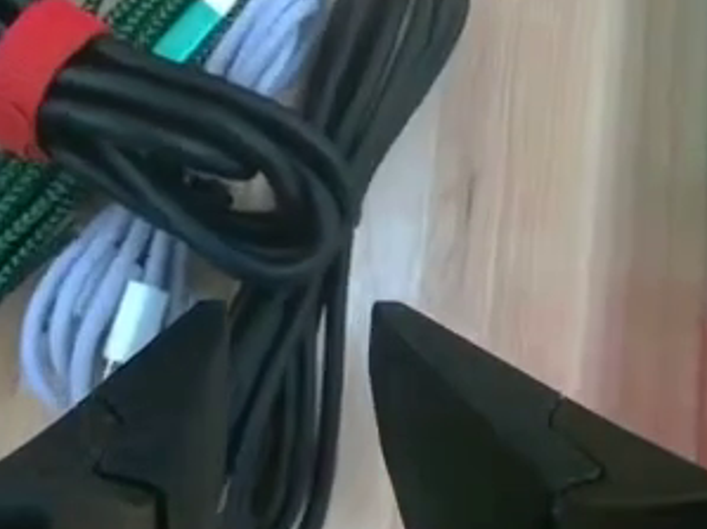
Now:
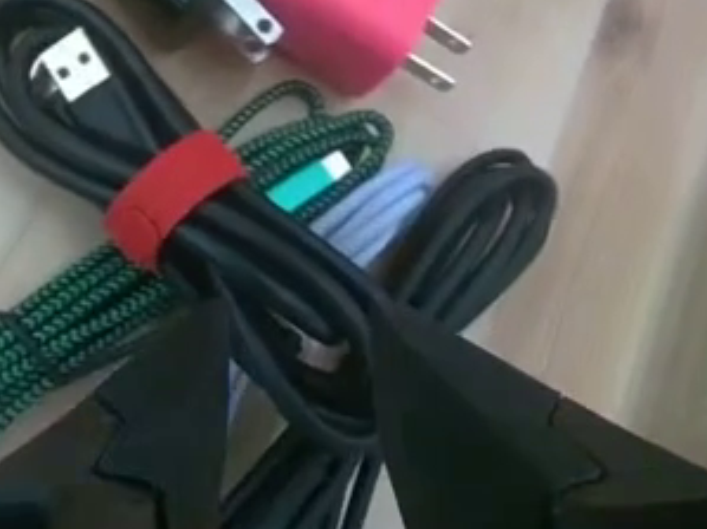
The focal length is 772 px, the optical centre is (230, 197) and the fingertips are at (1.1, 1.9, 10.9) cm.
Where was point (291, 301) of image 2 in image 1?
[198, 150]
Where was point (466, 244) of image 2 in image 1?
[381, 39]
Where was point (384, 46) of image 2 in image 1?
out of view
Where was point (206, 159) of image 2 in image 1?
[55, 25]
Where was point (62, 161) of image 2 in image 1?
out of view
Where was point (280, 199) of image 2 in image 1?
[169, 51]
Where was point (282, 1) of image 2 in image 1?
out of view
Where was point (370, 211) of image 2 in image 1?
[260, 31]
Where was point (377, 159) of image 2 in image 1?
out of view
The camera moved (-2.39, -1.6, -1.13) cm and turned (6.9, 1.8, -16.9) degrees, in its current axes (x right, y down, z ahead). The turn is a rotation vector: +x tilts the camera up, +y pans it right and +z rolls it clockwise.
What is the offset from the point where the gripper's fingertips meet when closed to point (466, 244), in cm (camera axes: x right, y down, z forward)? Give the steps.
Same point in image 1: (381, 39)
Lens distortion: small
Without the rotation = (381, 39) rotated by (-6.9, -1.8, 16.9) degrees = (379, 179)
Shift in x = 379 - 466 = -87 px
Pixels from centre = 379 - 230 = 149 px
Depth = (focal length · move right - pixels from centre · move ahead) / shift = (772 · (-2.39) - 149 · (-1.13)) / (-87) = (-1845.08 - (-168.37)) / (-87) = -1676.71 / (-87) = 19.3 cm
Right of the camera = (x - centre x) · depth / focal length = (466 - 230) · 19.3 / 772 = 5.9 cm
Down from the camera = (y - centre y) · depth / focal length = (244 - 197) · 19.3 / 772 = 1.2 cm
From the fingertips = (right, down, depth) - fingertips = (5.9, 1.2, 19.3) - (1.1, 1.9, 10.9) = (4.8, -0.7, 8.4) cm
Between the fingers? no
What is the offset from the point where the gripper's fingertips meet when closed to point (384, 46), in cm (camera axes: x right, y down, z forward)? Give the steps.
Same point in image 1: out of view, so can't triangulate
Depth by eye ≈ 17.9 cm
Right of the camera = (x - centre x) · depth / focal length = (384 - 230) · 17.9 / 772 = 3.6 cm
Down from the camera = (y - centre y) · depth / focal length = (46 - 197) · 17.9 / 772 = -3.5 cm
From the fingertips = (right, down, depth) - fingertips = (3.6, -3.5, 17.9) - (1.1, 1.9, 10.9) = (2.5, -5.4, 7.0) cm
Between the fingers? no
